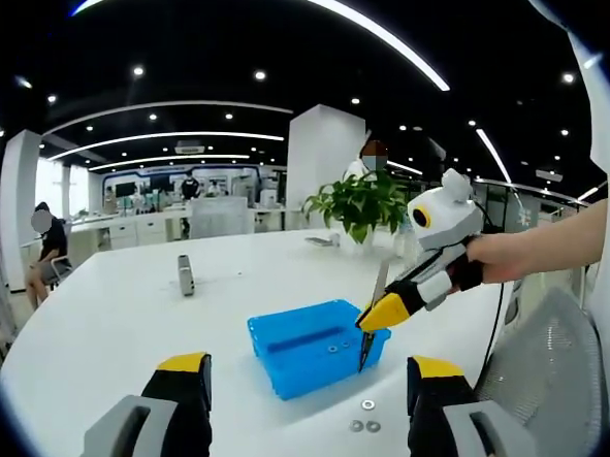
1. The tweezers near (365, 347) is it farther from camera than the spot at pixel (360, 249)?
No
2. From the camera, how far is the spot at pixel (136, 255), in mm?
Roughly 716 mm
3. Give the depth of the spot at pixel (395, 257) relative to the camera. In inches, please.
Roughly 31.7 in
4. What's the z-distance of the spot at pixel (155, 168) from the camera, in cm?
Roughly 429.0 cm
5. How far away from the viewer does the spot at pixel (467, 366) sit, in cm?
Roughly 21.1 cm
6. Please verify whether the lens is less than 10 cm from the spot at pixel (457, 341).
No
